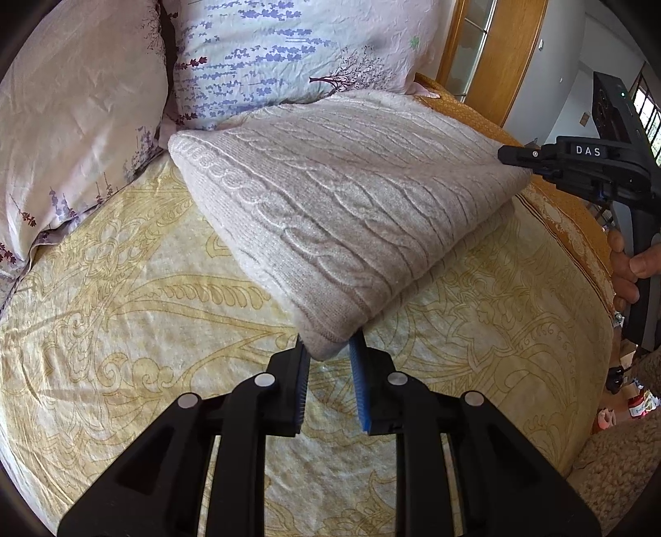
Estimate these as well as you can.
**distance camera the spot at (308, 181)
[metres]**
approximately 0.130 meters

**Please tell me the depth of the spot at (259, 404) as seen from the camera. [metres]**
approximately 0.067 meters

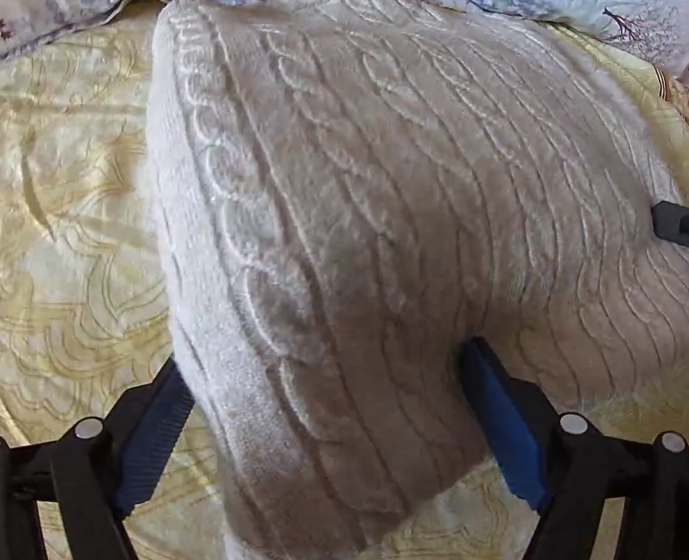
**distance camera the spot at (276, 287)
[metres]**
approximately 0.083 meters

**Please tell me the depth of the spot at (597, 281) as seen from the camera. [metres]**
approximately 0.122 meters

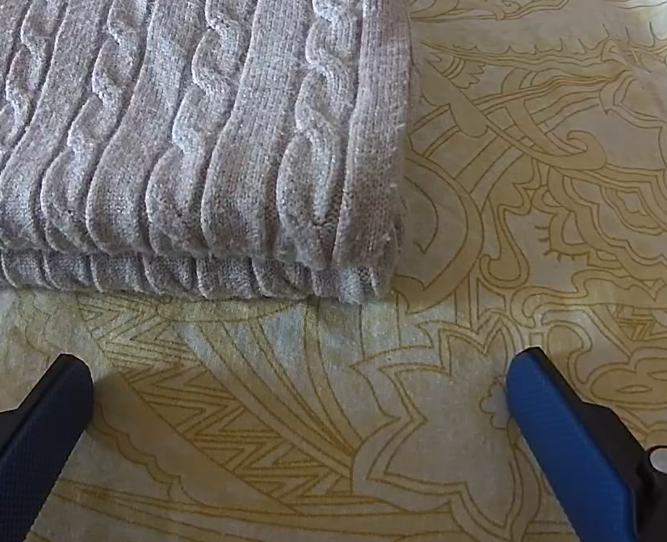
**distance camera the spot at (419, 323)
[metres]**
approximately 0.123 meters

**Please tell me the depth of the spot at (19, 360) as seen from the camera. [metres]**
approximately 0.110 meters

